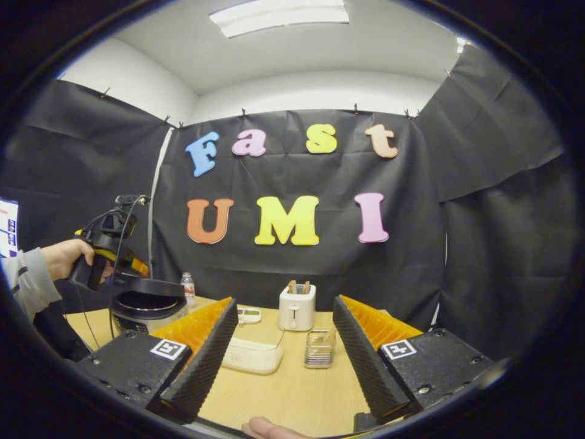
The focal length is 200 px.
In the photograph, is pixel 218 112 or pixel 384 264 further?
pixel 218 112

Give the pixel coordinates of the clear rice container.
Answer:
(252, 357)

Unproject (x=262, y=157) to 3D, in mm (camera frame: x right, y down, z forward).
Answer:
(-185, -454, 1187)

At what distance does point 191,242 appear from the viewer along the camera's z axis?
105.9 cm

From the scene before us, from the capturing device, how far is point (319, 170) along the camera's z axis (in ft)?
3.706

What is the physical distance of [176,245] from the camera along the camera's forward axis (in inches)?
40.41

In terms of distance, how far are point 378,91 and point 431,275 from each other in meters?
1.698

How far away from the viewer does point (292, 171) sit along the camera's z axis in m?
1.153

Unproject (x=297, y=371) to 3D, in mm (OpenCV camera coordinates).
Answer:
(20, 436, 355)

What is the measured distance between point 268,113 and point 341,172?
753 mm

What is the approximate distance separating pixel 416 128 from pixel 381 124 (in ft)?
0.919

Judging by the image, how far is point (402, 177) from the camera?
1003mm

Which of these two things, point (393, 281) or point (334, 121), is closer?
point (393, 281)

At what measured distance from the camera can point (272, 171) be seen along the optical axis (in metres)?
1.164

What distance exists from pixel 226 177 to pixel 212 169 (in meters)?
0.127

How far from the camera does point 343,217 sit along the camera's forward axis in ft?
3.375

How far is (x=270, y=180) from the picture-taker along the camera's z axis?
3.783ft

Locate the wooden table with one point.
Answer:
[293,396]
